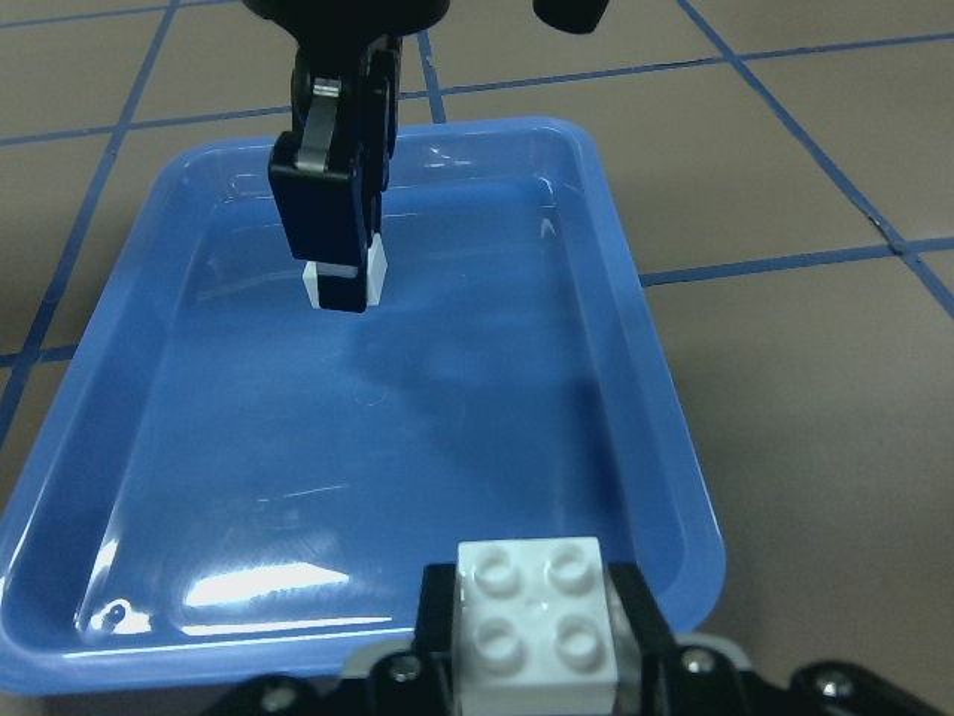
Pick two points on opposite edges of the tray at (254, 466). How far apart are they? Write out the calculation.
Actual size ~ 26.3 cm
Opposite edges: (45, 424), (669, 377)
Apparent size = sqrt((669 - 45)**2 + (424 - 377)**2) = 626 px
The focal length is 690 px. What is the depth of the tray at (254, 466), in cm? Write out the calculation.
Distance = focal length * actual size / apparent size = 690 * 26.3 / 626 = 29.0 cm
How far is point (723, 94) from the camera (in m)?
0.514
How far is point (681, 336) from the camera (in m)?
0.350
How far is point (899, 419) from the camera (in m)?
0.308
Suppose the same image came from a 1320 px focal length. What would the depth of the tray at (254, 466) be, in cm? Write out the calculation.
Distance = focal length * actual size / apparent size = 1320 * 26.3 / 626 = 55.5 cm
